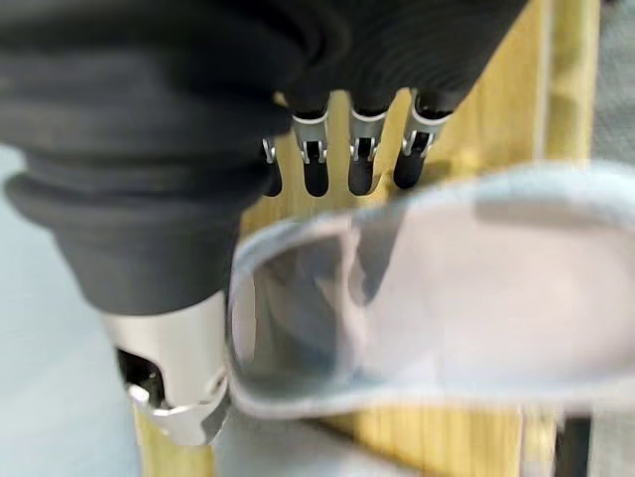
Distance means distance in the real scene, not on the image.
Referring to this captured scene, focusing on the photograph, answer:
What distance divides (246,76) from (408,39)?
3.1cm

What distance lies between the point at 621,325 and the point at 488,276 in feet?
0.159

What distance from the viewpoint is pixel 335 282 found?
0.182m

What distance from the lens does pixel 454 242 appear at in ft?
0.500

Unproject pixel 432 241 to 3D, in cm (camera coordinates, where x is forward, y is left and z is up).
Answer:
(15.7, -6.5, 0.6)

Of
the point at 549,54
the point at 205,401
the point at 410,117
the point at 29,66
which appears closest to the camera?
the point at 29,66

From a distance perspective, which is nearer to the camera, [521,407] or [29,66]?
[29,66]

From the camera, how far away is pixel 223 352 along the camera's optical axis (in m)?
0.069

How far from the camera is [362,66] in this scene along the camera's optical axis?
63 mm

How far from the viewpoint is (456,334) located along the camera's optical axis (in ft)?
0.523

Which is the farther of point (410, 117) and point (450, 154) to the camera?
point (450, 154)

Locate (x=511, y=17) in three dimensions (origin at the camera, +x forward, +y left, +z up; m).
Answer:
(0.054, -0.037, 0.042)

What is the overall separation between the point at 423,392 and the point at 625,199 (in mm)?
124

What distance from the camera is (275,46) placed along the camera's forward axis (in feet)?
0.159

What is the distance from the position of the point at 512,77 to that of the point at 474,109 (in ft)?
0.066

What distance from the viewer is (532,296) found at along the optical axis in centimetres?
13.8

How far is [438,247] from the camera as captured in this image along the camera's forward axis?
6.14 inches

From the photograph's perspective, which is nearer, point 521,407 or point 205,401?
point 205,401

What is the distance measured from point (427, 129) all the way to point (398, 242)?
0.061 meters

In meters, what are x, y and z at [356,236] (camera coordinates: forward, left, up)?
(0.170, -0.030, 0.010)

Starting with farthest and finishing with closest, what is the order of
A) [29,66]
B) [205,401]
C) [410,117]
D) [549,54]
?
[549,54]
[410,117]
[205,401]
[29,66]

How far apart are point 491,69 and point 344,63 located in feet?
0.451

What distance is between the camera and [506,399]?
153mm
